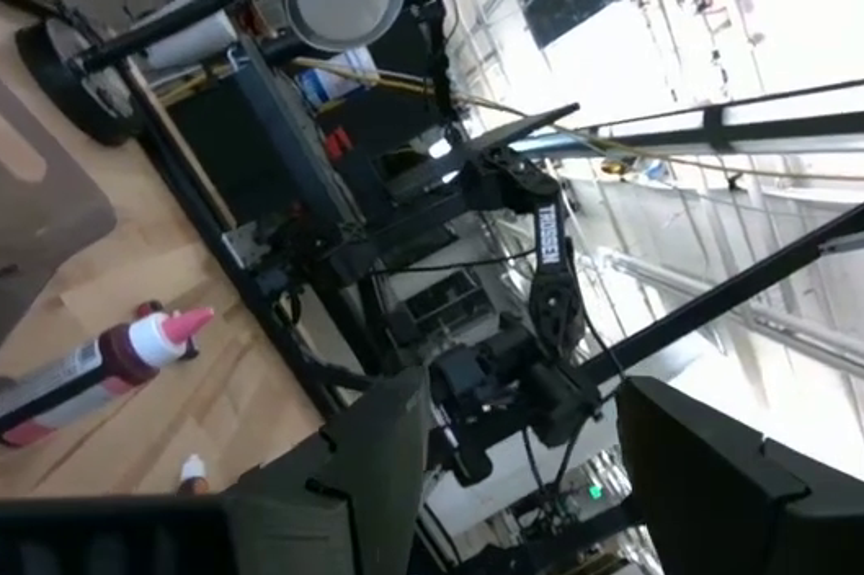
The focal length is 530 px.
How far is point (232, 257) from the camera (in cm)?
73.7
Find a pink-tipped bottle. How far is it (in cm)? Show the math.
Pixel: (118, 361)
Edge pixels: (84, 344), (114, 397)
Span in pixels = √((114 - 84)² + (397 - 344)²) = 61 px
Real span ≈ 3.2 cm
Distance from the camera = focal length × real span / span in pixels = 530 × 3.2 / 61 = 27.8 cm
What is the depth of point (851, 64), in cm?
250.9
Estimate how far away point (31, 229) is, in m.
0.316
